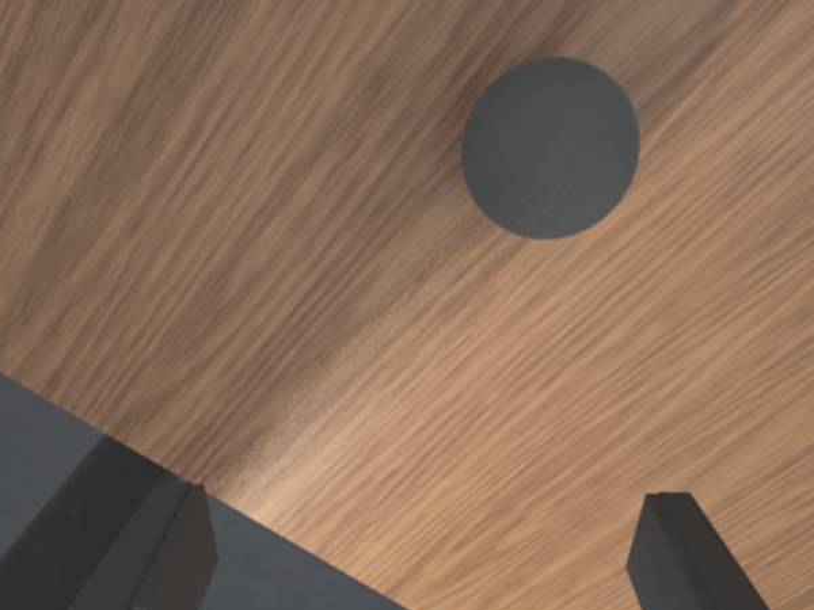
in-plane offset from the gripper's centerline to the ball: right by 1 in, up by 2 in
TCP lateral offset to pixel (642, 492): right by 4 in
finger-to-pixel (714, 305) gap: 8 in
